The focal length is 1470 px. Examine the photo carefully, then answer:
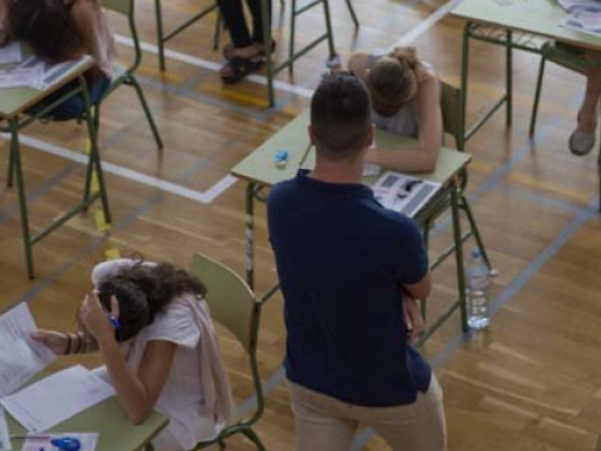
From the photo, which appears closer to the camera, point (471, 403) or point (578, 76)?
point (471, 403)

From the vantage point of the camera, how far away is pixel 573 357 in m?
5.84

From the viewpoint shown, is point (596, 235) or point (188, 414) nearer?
point (188, 414)

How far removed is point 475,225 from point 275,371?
1.07 meters

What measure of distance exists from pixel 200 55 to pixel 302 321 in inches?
171

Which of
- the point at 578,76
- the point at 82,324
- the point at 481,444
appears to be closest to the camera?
the point at 82,324

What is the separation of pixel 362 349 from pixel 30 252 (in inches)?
112

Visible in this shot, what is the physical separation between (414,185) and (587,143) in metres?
1.86

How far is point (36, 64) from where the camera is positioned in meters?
6.38

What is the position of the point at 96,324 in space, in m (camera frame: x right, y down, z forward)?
(-0.61, 0.29, 4.40)

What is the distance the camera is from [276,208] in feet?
13.0

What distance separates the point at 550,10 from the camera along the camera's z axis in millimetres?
6658

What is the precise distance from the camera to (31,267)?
6.52m

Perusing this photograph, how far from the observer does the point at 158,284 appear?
4585 mm

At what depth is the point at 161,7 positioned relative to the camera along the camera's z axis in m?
8.61

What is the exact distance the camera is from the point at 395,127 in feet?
19.1

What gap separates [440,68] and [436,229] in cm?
147

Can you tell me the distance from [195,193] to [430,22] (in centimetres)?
206

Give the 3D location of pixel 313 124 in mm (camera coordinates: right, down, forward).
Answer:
(34, -264, 3841)

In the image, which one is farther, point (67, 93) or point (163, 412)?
point (67, 93)

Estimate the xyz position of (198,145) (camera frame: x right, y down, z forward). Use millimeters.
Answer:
(-509, -397, 7363)

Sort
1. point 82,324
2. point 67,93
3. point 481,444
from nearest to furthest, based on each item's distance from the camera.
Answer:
point 82,324
point 481,444
point 67,93

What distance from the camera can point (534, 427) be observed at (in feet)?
18.1
